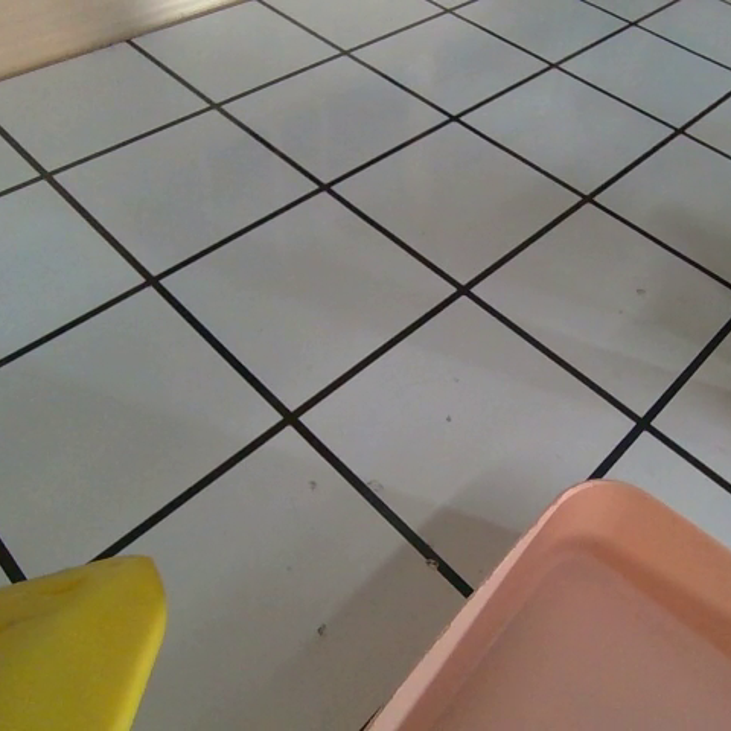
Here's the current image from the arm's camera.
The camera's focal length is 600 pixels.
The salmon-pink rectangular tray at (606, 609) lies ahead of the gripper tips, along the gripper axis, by 74 millimeters.
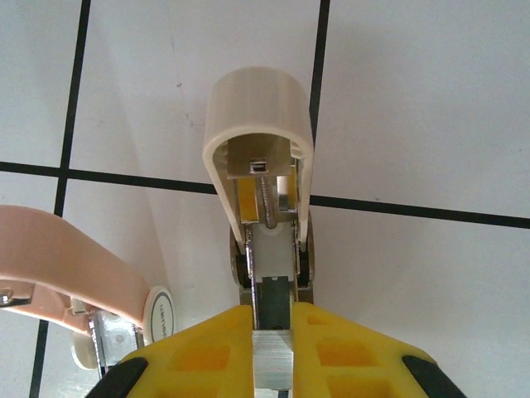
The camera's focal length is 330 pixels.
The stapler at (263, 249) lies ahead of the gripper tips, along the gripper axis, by 17 millimeters.
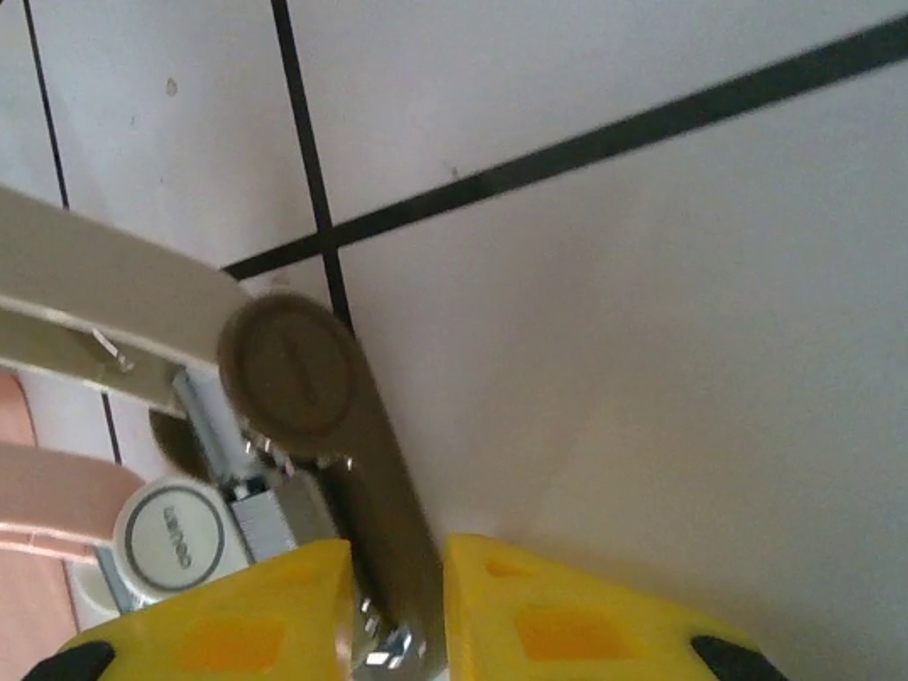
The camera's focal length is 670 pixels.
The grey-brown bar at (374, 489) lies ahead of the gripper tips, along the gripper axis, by 12 millimeters.
